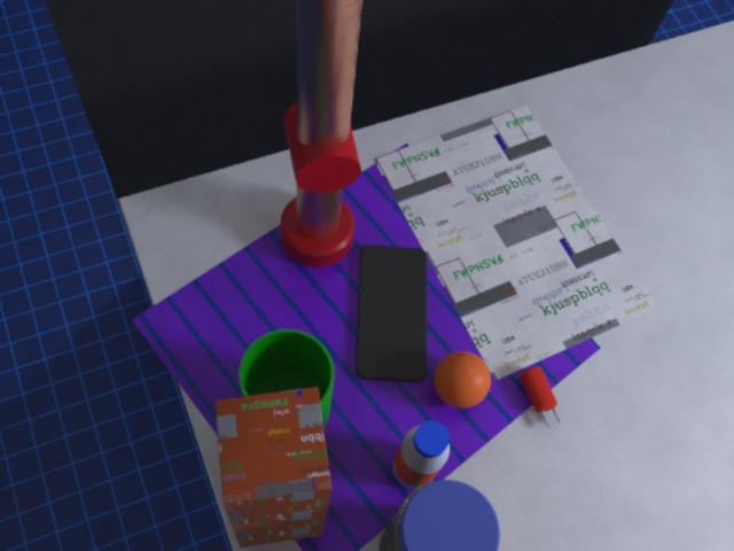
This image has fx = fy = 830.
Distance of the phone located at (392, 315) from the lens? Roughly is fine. 879 millimetres.
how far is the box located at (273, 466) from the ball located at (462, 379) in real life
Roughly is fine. 267 millimetres.
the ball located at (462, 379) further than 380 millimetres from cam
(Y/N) Y.
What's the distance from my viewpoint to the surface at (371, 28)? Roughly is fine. 1332 millimetres.
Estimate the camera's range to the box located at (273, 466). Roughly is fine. 593 millimetres.
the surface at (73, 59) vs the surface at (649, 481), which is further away The surface at (73, 59).
